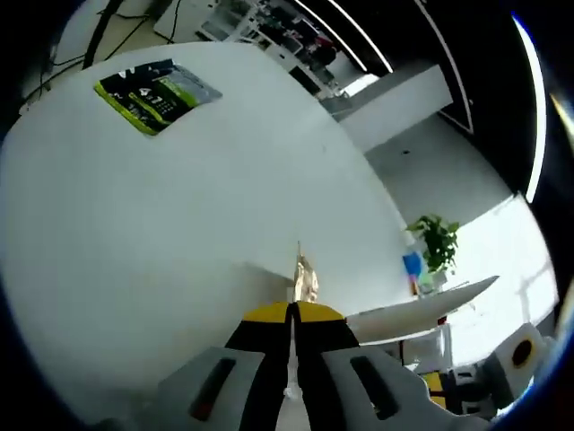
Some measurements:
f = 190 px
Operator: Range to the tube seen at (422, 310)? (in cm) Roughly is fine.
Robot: 11 centimetres.
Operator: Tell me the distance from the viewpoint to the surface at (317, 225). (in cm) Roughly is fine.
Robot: It's roughly 27 centimetres from the lens.
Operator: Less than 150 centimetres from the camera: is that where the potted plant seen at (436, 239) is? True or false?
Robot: true
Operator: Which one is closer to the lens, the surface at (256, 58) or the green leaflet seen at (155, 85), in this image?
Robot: Closer: the green leaflet seen at (155, 85)
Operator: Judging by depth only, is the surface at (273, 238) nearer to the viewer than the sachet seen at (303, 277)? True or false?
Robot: false
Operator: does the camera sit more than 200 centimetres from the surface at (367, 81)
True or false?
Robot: true
